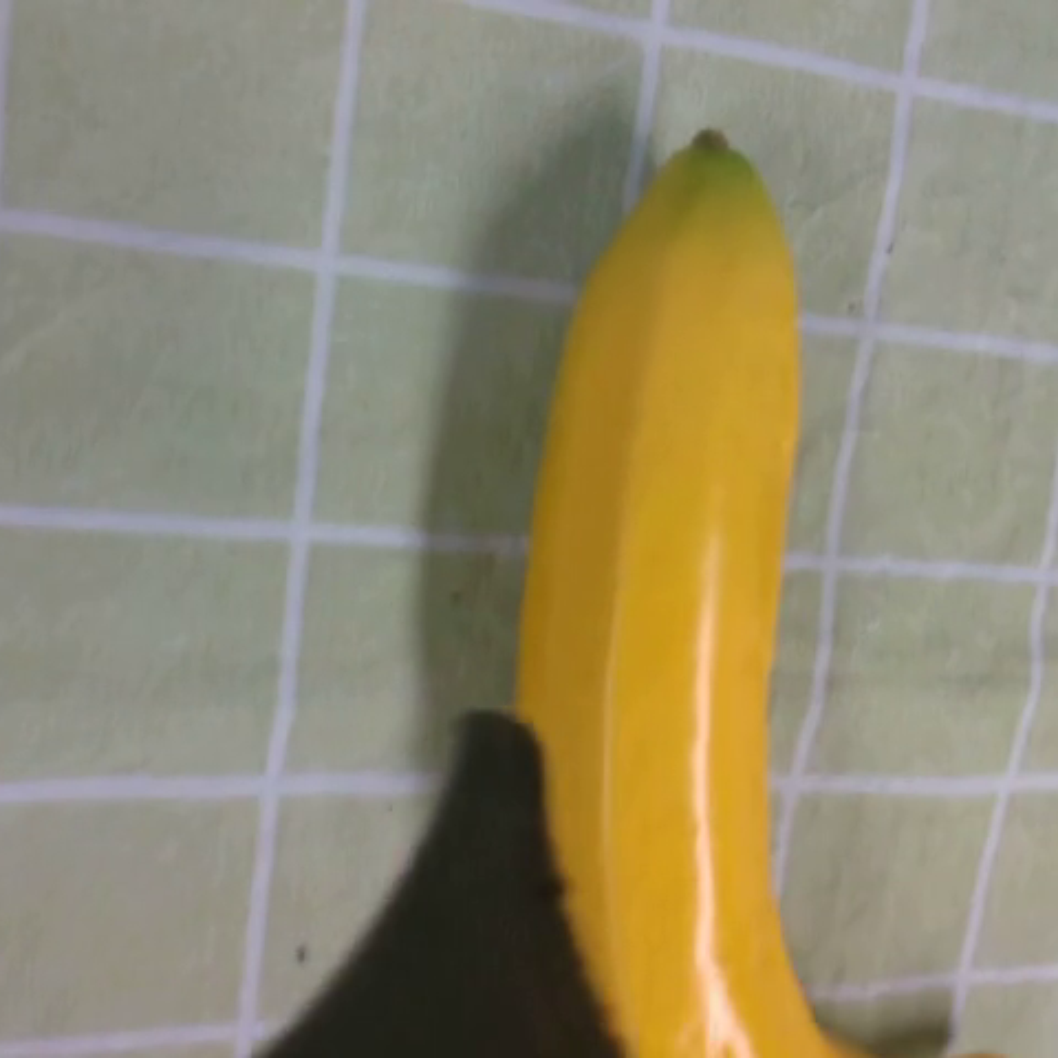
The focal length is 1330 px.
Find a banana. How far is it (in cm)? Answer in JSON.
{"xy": [660, 530], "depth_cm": 18.7}
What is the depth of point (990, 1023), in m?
0.267
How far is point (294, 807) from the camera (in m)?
0.213
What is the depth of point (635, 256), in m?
0.194
